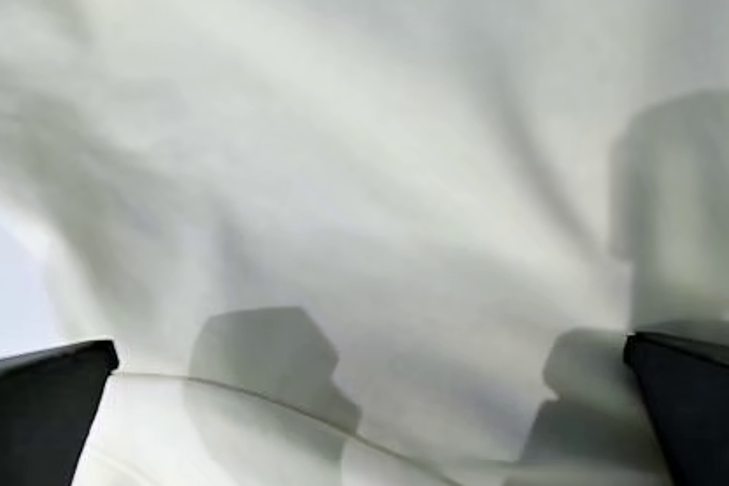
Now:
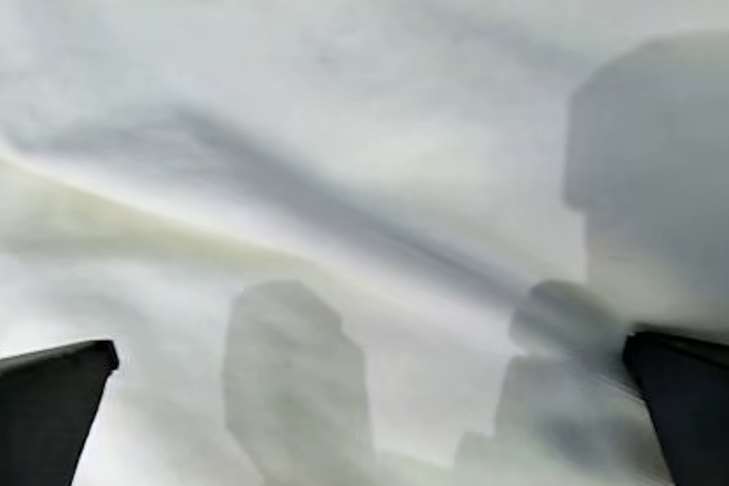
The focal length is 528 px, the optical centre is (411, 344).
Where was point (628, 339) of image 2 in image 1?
on the gripper
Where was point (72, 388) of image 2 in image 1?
on the gripper
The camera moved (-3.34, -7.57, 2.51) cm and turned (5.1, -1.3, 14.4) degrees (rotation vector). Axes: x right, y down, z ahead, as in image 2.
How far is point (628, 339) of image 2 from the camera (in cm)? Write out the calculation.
Match in image 1: it moves with the camera, so can't triangulate
Depth by eye ≈ 9.2 cm
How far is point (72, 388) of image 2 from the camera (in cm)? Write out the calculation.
Match in image 1: it moves with the camera, so can't triangulate
Depth by eye ≈ 8.8 cm
